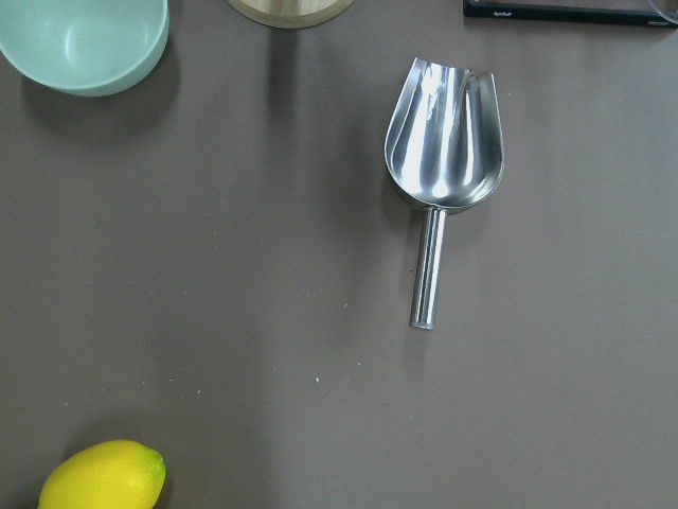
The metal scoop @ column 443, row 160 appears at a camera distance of 41.0 cm.
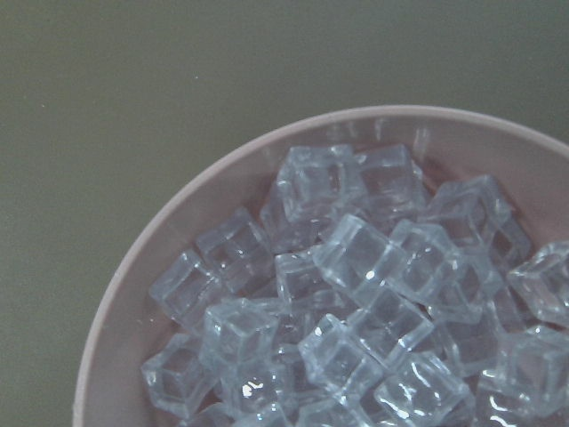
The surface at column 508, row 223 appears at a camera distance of 15.1 cm.
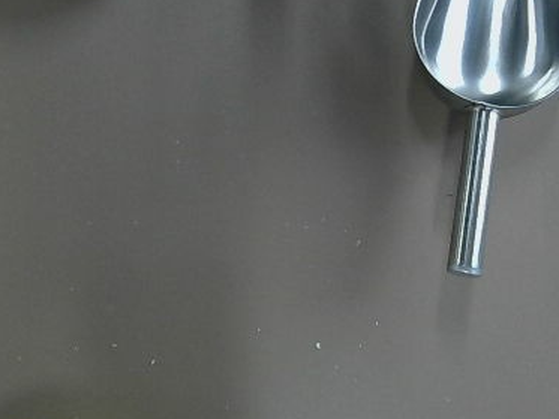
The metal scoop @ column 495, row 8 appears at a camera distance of 40.6 cm.
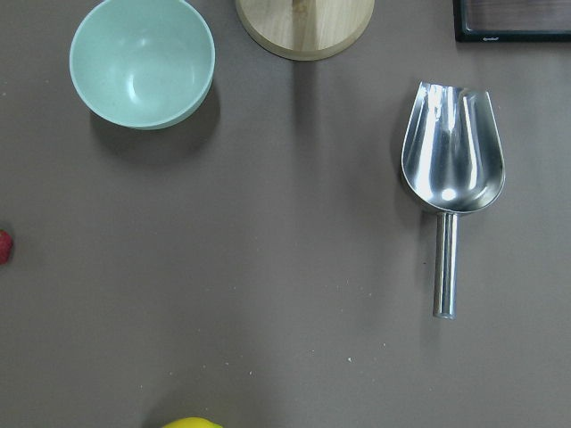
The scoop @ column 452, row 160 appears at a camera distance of 40.6 cm.
